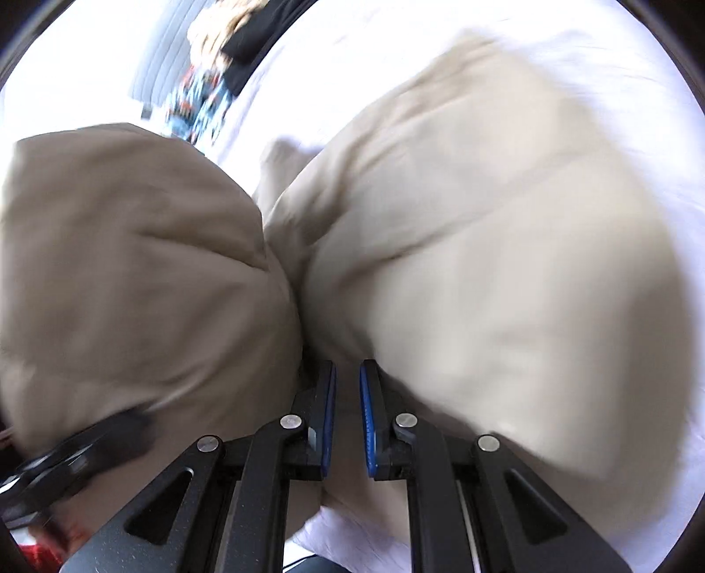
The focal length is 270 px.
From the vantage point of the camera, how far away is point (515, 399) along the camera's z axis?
6.8 cm

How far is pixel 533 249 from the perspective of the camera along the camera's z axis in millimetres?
67

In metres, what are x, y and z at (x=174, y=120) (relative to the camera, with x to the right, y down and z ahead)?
(-0.513, -0.553, 0.582)

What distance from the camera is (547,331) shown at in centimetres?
6.2

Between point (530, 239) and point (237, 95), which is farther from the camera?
point (237, 95)

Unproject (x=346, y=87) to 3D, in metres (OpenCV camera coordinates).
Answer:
(0.004, -0.215, 0.215)

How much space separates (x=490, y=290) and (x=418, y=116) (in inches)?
3.38

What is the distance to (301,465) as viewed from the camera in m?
0.06

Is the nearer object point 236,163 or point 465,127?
point 465,127

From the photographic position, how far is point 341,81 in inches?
8.67

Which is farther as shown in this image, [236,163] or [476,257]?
[236,163]

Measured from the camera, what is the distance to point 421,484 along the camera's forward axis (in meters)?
0.05

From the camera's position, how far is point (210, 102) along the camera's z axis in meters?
0.52

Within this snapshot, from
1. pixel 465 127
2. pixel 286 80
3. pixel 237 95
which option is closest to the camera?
pixel 465 127

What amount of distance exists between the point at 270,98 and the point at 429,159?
388 millimetres

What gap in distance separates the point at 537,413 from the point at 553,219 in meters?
0.06

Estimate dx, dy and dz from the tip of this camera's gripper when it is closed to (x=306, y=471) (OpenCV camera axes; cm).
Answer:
(-1.1, 1.0, -6.5)

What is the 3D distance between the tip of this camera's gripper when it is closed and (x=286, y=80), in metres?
0.42

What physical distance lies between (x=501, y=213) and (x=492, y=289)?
2.6 cm

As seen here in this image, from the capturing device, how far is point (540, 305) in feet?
0.21

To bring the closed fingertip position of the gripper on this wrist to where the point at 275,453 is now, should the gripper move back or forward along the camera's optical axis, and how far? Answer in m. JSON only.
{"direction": "back", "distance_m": 0.067}

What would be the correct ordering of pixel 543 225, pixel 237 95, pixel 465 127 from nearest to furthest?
pixel 543 225 → pixel 465 127 → pixel 237 95

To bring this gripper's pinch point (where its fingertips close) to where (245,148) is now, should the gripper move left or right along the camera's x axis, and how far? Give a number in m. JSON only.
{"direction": "left", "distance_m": 0.170}

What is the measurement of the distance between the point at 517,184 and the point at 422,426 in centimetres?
8.4

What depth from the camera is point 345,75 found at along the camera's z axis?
0.708ft

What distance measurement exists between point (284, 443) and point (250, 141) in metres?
0.47

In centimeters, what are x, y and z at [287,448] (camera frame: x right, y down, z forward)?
(-1.5, 4.1, 6.8)
